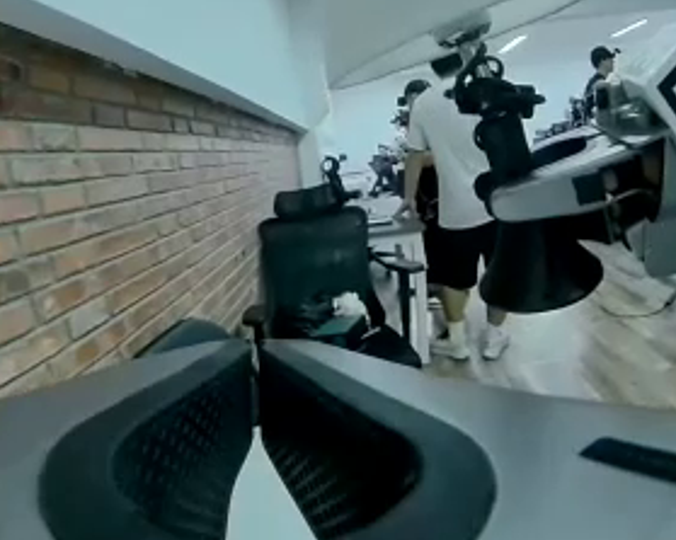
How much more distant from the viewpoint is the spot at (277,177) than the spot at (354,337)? 0.91 m
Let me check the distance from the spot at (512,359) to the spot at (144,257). 1.85 m
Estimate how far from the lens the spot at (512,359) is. 1.96 m
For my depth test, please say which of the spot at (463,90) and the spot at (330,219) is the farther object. the spot at (330,219)
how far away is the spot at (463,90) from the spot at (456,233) 1.67 m
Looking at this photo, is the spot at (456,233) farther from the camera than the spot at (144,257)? yes
